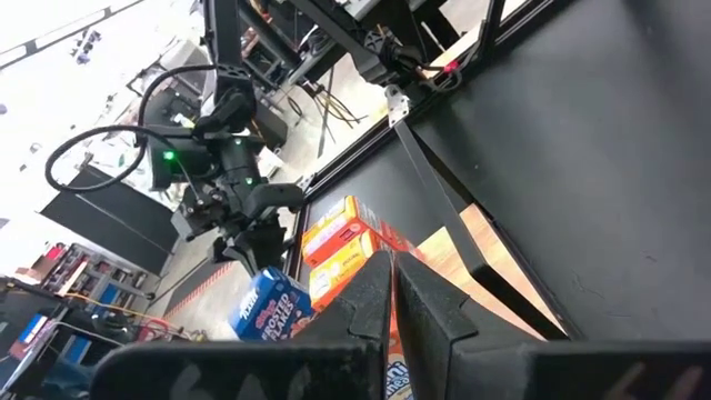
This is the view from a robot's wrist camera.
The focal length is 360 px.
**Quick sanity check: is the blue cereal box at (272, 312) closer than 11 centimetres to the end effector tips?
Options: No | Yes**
No

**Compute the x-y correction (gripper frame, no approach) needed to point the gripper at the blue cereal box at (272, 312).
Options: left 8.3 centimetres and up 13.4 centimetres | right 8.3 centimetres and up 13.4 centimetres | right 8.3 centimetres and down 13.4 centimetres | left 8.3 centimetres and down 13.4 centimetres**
left 8.3 centimetres and down 13.4 centimetres

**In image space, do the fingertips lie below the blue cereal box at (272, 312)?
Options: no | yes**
no

